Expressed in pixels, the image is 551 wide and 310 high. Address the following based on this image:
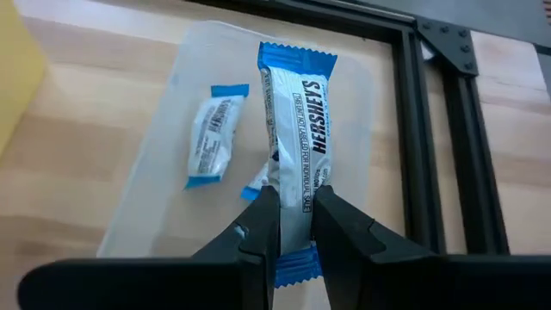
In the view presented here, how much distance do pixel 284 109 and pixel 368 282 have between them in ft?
0.208

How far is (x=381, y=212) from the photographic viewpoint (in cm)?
22.9

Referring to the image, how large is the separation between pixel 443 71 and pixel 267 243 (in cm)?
30.4

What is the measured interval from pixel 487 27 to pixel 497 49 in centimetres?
3.9

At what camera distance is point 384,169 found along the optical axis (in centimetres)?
24.3

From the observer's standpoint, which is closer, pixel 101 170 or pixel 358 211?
pixel 358 211

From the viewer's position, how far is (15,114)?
0.196 metres

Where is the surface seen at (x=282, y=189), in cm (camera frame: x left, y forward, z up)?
(-0.3, 9.8, -1.2)

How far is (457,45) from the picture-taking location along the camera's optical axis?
281 mm

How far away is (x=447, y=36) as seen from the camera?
283 mm

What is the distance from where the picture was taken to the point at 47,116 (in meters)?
0.216

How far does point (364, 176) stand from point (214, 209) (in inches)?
4.95

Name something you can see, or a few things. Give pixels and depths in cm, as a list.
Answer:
- blue-and-white bar (296, 129): 10.3 cm

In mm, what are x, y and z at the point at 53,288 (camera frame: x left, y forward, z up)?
(29, 36, -17)

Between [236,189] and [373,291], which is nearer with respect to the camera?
[373,291]

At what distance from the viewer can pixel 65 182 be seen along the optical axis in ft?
0.662

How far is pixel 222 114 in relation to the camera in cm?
21.7

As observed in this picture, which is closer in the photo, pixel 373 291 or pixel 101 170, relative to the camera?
pixel 373 291
